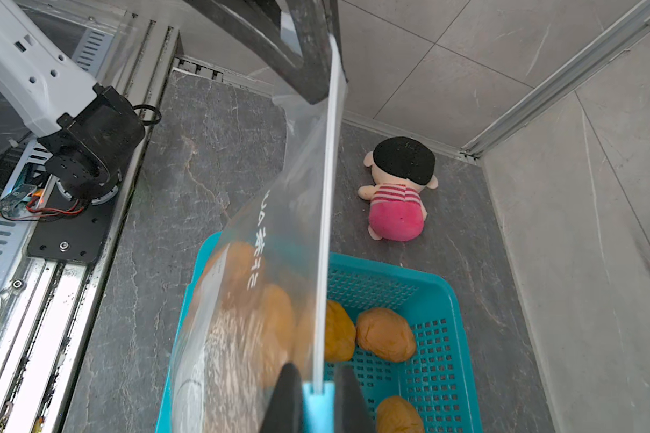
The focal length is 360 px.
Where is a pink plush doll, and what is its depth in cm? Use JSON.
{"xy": [401, 160], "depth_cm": 63.2}
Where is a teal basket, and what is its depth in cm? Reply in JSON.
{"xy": [430, 380], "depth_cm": 47.5}
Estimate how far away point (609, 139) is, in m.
0.65
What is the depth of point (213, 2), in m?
0.15
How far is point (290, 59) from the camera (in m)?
0.15
